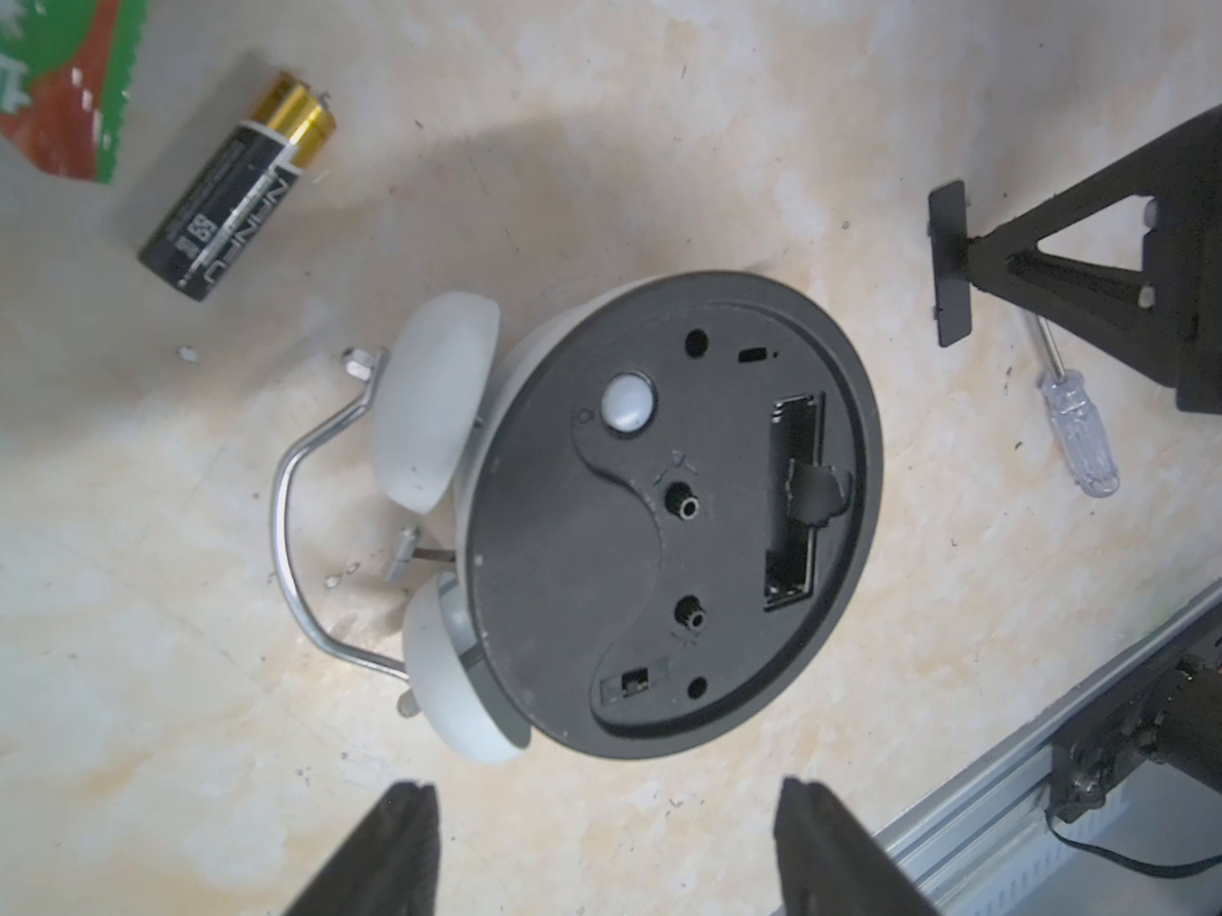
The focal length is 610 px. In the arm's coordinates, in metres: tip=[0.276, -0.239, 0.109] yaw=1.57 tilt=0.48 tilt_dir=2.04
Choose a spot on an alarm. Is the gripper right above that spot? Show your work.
Alarm: at (671, 521)
Spot straight below the gripper: (507, 653)
Gap right in the picture ≈ 0.041 m
Gap up in the picture ≈ 0.022 m
Picture right, in the arm's axes = (cos(yaw), sin(yaw)) = (cos(1.57), sin(1.57)) = (0.001, 1.000)
Picture up, in the arm's axes = (-sin(yaw), cos(yaw)) = (-1.000, 0.001)
Move = gap right * picture right + gap up * picture up = 0.041 * (0.001, 1.000) + 0.022 * (-1.000, 0.001) = (-0.022, 0.041) m
Target = tip + move = (0.276, -0.239) + (-0.022, 0.041) = (0.254, -0.198) m
Distance to move = sqrt((-0.022)^2 + 0.041^2) = 0.047 m
Lined up (within 0.02 m)? 0.047 >= 0.02, so no
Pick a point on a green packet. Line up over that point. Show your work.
Green packet: at (12, 24)
Spot straight below the gripper: (507, 653)
Gap right in the picture ≈ -0.066 m
Gap up in the picture ≈ 0.106 m
Picture right, in the arm's axes = (cos(yaw), sin(yaw)) = (cos(1.57), sin(1.57)) = (0.001, 1.000)
Picture up, in the arm's axes = (-sin(yaw), cos(yaw)) = (-1.000, 0.001)
Move = gap right * picture right + gap up * picture up = -0.066 * (0.001, 1.000) + 0.106 * (-1.000, 0.001) = (-0.106, -0.066) m
Target = tip + move = (0.276, -0.239) + (-0.106, -0.066) = (0.170, -0.305) m
Distance to move = sqrt((-0.106)^2 + (-0.066)^2) = 0.125 m
Lined up to begin with (within 0.02 m)? 0.125 >= 0.02, so no
